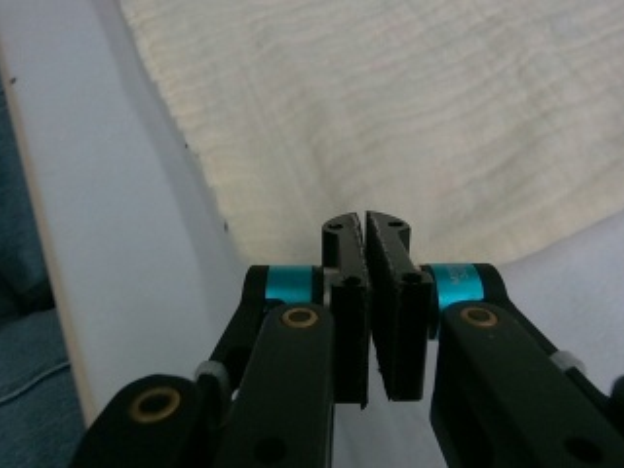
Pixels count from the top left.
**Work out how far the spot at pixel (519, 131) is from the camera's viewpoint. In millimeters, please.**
142mm

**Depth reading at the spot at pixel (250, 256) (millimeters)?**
130mm

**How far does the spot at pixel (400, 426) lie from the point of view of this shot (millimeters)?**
106mm

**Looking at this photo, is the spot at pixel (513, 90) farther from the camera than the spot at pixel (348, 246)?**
yes

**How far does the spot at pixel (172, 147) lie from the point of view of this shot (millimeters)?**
150mm

